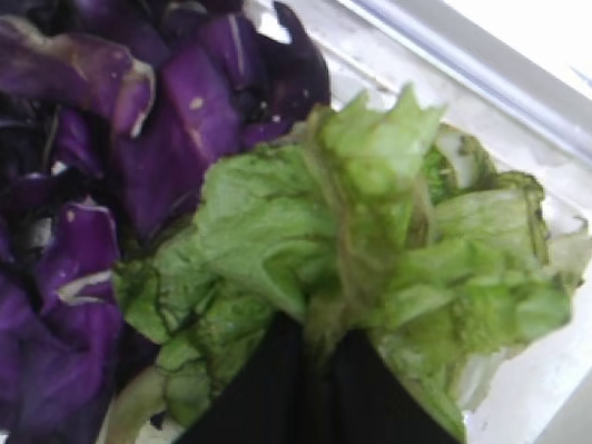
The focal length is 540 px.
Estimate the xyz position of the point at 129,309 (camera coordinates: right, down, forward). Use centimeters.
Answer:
(-3.7, 2.0, 12.4)

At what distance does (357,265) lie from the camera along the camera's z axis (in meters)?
0.10

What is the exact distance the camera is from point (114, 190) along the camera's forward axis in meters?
0.13

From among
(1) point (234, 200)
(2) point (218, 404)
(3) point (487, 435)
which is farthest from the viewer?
(3) point (487, 435)

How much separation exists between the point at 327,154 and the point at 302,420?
0.05 meters

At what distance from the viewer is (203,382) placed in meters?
0.13

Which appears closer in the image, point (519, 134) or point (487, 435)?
point (519, 134)

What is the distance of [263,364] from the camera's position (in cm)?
9.4

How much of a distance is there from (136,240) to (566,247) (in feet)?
0.34

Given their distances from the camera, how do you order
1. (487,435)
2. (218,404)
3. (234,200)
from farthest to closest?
(487,435), (234,200), (218,404)

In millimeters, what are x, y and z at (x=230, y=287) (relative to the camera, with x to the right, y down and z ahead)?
(-14, 14, 118)

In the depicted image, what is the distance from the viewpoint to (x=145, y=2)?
0.384 feet

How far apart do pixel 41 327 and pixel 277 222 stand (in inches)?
2.70

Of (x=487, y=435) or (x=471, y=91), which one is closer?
(x=471, y=91)

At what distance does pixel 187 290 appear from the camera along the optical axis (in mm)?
123

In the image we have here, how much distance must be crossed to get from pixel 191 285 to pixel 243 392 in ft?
0.14

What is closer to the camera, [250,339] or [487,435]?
[250,339]

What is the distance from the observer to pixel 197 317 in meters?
0.12

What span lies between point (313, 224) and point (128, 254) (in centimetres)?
4.8

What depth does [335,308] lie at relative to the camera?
10.4 centimetres

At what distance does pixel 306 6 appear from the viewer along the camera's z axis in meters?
0.13

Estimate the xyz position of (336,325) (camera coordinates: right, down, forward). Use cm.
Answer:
(0.8, 2.0, 10.6)

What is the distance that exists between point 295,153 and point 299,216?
0.01 meters
